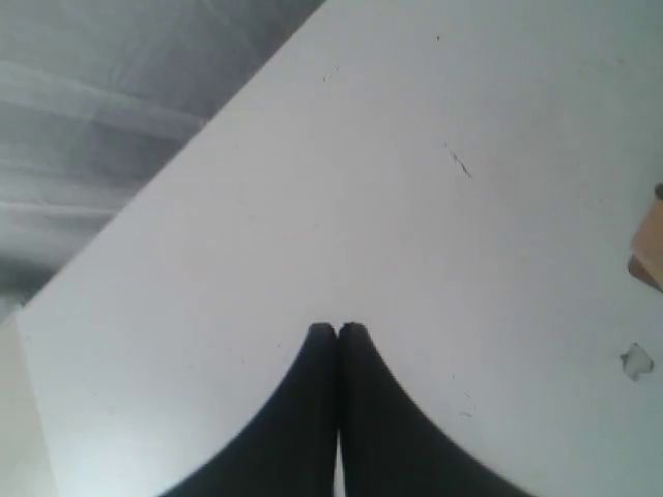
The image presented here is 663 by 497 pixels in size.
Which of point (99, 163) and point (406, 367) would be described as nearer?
point (406, 367)

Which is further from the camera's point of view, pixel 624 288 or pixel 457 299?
pixel 457 299

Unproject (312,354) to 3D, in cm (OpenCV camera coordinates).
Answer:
(-0.3, 2.5, 9.9)

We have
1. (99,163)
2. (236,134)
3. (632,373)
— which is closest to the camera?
(632,373)

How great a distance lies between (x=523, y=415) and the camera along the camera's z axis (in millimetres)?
419

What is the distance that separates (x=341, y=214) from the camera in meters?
0.532

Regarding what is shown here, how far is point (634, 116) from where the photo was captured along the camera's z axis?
15.95 inches

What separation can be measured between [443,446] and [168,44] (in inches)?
26.07

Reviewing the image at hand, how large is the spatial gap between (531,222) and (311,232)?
223 millimetres

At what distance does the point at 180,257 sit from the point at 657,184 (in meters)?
0.513

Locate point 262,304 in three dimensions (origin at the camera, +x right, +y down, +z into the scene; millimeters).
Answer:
(-75, 89, 571)

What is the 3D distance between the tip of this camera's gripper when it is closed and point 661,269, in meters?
0.273

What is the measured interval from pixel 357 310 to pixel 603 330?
0.214m

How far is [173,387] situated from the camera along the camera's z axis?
2.060ft

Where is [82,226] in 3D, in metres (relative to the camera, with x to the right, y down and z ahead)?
(-0.419, 0.001, 0.871)

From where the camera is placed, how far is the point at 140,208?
0.704 metres

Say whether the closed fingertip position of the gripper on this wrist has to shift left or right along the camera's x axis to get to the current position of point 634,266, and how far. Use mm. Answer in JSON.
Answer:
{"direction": "right", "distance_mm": 228}

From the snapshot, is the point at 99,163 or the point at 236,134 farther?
the point at 99,163

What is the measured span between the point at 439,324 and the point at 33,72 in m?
0.531

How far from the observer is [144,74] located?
0.662 metres

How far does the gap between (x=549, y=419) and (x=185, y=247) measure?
446 mm

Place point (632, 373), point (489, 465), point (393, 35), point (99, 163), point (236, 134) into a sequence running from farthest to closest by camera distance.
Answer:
point (99, 163)
point (236, 134)
point (393, 35)
point (489, 465)
point (632, 373)

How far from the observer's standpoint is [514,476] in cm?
41.7

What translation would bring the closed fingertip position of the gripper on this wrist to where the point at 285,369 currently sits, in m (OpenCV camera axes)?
(-0.049, 0.121, 0.426)

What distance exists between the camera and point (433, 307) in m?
0.469

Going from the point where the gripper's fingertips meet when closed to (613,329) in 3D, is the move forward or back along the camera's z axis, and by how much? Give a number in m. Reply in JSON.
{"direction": "forward", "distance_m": 0.275}

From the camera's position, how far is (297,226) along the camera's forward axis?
0.559m
